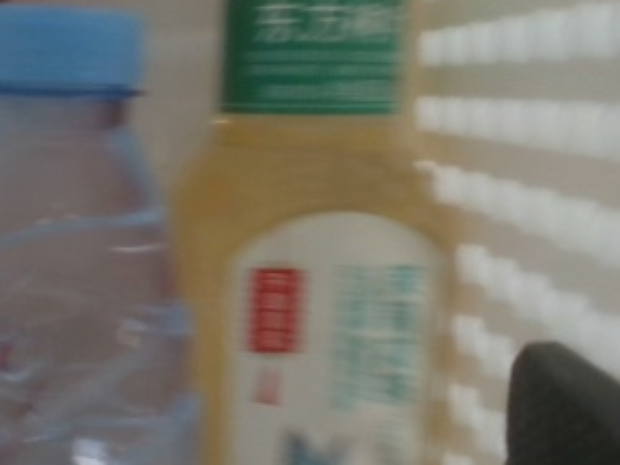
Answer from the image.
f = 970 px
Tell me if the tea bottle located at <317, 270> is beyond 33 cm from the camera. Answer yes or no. no
